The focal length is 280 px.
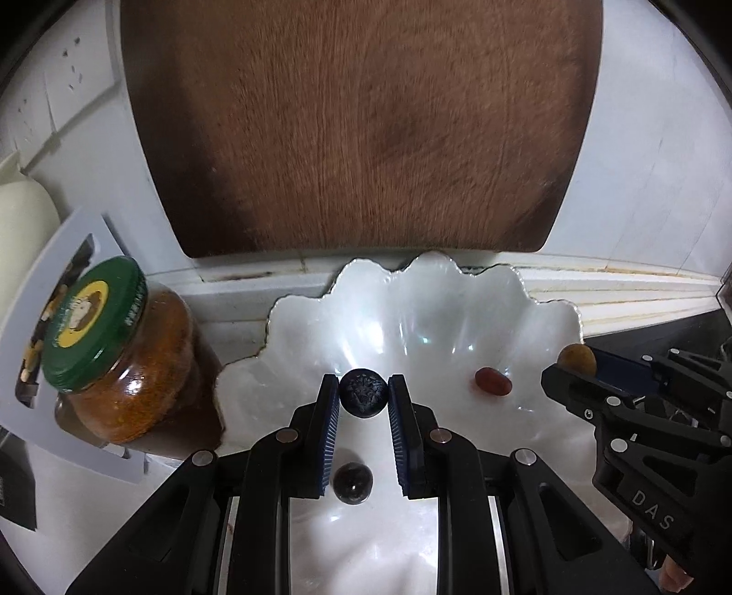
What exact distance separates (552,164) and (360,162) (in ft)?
0.384

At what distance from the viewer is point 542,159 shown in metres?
0.124

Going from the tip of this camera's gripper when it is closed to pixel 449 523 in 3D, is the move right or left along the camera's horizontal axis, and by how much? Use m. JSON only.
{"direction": "right", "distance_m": 0.018}

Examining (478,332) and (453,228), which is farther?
(478,332)

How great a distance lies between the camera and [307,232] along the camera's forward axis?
6.64 inches

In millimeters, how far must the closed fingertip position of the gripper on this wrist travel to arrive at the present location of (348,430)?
78

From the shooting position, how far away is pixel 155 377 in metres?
0.107

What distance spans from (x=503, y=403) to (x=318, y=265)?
19.2cm

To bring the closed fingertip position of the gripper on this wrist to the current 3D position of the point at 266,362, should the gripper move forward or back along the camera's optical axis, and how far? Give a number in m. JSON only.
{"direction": "forward", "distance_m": 0.039}

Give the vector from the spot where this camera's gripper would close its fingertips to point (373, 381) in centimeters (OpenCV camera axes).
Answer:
(0.5, -0.5, -1.3)

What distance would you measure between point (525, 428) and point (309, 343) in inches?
7.12

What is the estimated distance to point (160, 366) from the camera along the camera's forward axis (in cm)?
11.0

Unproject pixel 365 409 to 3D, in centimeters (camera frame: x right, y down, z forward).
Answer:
(0.1, 4.1, 11.4)

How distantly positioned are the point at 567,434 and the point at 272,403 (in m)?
0.223

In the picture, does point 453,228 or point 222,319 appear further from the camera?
point 222,319

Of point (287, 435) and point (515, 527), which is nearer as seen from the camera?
point (515, 527)

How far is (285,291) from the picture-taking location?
0.781 feet

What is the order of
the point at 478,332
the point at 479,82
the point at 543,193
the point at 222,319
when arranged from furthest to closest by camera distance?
the point at 222,319 → the point at 478,332 → the point at 543,193 → the point at 479,82

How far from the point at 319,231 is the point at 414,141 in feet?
0.260

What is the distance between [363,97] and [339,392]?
0.453 ft

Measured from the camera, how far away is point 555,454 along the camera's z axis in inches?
6.31

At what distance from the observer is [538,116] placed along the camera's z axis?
10.4 centimetres

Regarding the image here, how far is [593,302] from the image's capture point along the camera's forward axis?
0.265 metres

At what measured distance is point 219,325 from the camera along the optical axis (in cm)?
25.7

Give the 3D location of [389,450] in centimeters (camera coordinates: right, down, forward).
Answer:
(1.9, 9.9, 18.2)

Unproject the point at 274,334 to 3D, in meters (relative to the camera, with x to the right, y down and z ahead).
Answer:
(-0.057, 0.015, 0.176)

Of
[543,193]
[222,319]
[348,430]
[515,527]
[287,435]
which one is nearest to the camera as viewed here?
[515,527]
